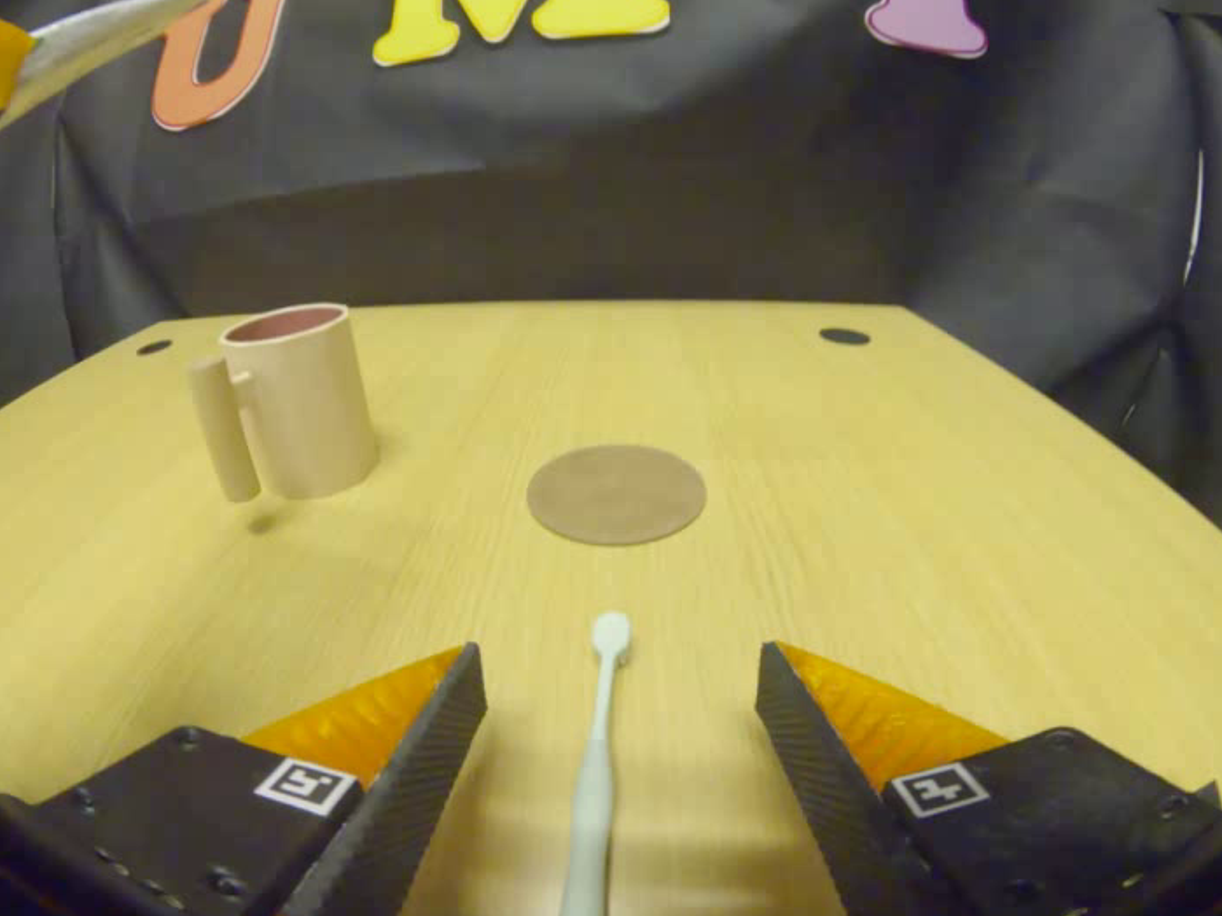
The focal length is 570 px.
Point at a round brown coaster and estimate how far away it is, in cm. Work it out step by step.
Position in the image: (616, 493)
Edges: (527, 495), (705, 495)
Span in the image = 705 - 527 = 178 px
Physical span ≈ 9.0 cm
Depth = focal length · physical span / span in the image = 570 · 9.0 / 178 = 28.8 cm
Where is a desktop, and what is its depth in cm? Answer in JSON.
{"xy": [993, 530], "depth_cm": 24.7}
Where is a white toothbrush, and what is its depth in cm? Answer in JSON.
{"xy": [591, 792], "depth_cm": 12.7}
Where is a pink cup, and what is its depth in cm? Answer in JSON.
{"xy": [294, 399], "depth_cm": 24.1}
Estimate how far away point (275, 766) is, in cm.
6.4
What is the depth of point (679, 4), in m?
0.455
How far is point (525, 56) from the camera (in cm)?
50.2
